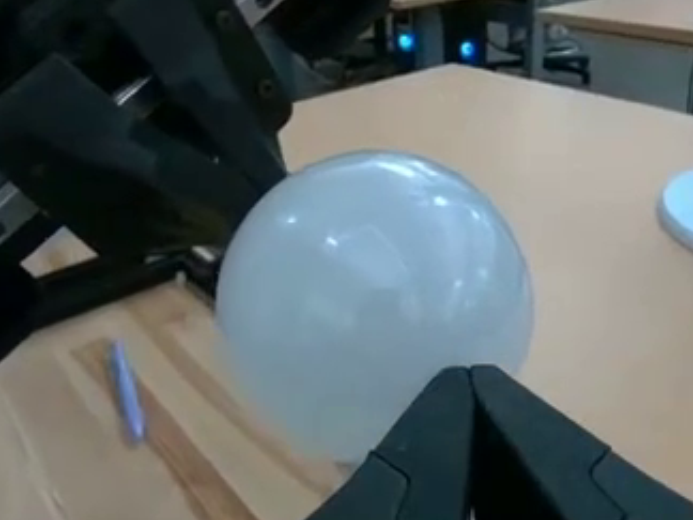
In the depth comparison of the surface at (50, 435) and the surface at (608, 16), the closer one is the surface at (50, 435).
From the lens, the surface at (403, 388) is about 136 mm away.
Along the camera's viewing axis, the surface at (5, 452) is 533 mm out.
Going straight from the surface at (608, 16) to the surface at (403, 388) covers 1731 mm.
